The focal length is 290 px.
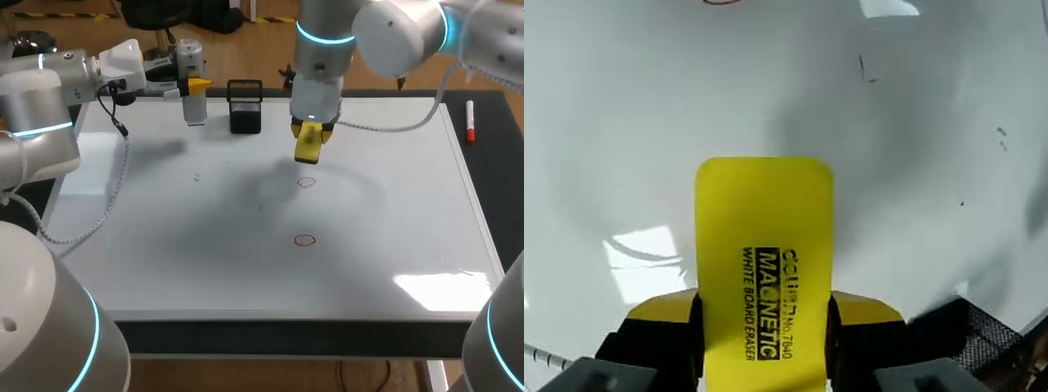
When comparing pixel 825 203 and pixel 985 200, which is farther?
pixel 985 200

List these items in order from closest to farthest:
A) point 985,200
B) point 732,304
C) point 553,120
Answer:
1. point 732,304
2. point 553,120
3. point 985,200

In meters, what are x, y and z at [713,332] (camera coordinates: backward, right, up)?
(-0.090, -0.023, -0.047)

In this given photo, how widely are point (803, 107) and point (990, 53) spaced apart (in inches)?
8.13

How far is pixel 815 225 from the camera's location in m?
0.094

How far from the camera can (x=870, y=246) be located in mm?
215

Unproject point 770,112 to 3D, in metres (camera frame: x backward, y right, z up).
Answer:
(-0.196, -0.010, 0.057)

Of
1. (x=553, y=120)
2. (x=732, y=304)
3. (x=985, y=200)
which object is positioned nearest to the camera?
(x=732, y=304)

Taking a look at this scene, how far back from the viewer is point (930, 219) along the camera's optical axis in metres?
0.219

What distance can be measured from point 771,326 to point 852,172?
141 millimetres

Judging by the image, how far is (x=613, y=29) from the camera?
174mm

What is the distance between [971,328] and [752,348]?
25.1 cm

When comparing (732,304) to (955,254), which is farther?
(955,254)

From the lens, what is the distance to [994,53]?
8.38 inches

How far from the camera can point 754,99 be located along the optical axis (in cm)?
19.4

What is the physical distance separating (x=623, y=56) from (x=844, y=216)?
20.6 centimetres

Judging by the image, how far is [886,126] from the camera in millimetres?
207

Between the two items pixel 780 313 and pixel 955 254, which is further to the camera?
pixel 955 254

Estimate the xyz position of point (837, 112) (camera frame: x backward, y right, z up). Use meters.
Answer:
(-0.202, 0.037, 0.058)

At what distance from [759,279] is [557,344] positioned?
265 millimetres

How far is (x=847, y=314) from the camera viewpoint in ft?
0.279

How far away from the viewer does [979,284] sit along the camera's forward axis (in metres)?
0.236

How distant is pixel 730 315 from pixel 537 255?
219mm
